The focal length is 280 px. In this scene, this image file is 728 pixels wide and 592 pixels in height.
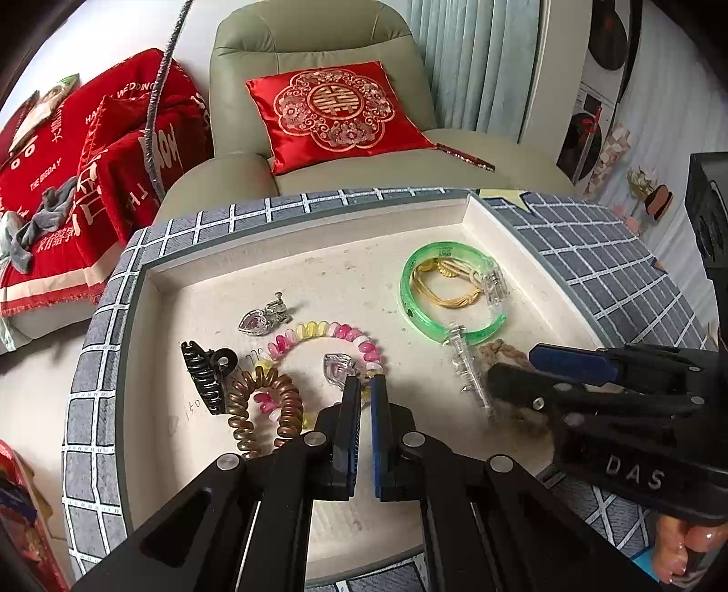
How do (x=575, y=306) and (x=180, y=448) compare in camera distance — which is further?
(x=575, y=306)

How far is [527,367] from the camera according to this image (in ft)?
0.520

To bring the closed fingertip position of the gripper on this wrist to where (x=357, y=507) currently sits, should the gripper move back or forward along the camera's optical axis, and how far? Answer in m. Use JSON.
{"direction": "back", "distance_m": 0.020}

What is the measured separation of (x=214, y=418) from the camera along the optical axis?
0.433 feet

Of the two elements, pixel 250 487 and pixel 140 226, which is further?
pixel 140 226

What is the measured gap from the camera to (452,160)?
0.572 m

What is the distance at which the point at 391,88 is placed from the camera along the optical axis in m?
0.700

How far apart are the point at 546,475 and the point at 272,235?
0.239 m

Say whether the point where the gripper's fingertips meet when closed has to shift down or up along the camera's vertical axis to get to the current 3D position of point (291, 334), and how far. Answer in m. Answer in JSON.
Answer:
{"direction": "up", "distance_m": 0.021}

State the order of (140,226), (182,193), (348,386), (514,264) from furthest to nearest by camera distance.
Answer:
(140,226) → (182,193) → (514,264) → (348,386)

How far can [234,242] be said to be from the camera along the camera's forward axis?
0.611 feet

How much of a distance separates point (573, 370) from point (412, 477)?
0.395 feet

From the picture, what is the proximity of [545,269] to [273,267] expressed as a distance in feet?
0.681

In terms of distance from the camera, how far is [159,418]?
0.126 m

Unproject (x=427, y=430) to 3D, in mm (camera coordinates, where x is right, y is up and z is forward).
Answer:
(31, -62, 135)

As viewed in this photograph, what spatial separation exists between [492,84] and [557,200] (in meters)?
0.673

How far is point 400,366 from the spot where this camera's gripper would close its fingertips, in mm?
34

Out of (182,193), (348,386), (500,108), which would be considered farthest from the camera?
(500,108)

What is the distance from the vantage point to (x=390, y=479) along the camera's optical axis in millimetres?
66

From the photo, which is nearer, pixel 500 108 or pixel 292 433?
pixel 292 433

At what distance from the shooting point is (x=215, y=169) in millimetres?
470

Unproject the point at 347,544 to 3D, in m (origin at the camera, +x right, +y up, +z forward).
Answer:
(-0.009, -0.109, 0.098)

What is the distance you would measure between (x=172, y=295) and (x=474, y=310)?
0.231m

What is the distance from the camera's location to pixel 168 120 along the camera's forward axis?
61.5 centimetres

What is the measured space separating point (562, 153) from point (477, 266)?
1.573 metres

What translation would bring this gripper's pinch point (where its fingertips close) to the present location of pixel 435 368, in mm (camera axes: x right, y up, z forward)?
(40, 1, 28)

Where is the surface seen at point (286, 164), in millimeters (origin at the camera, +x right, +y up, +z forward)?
(-183, 334, 559)
